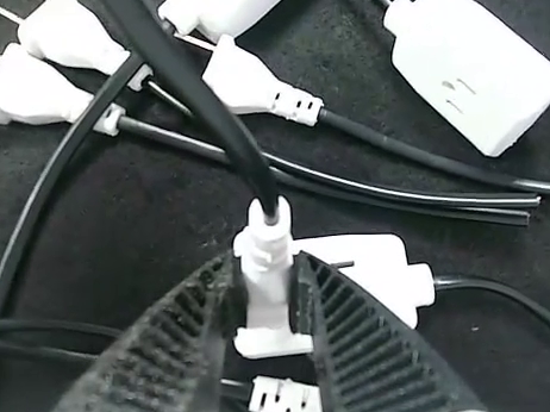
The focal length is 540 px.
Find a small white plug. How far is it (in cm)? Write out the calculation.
Location: (236, 73)
Edge pixels: (209, 59), (301, 123)
Apparent span = √((301 - 209)² + (123 - 59)²) = 112 px
Physical span ≈ 3.4 cm
Distance from the camera = focal length × physical span / apparent span = 540 × 3.4 / 112 = 16.4 cm
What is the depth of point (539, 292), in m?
0.16
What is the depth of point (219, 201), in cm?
16.7
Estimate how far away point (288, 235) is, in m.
0.12
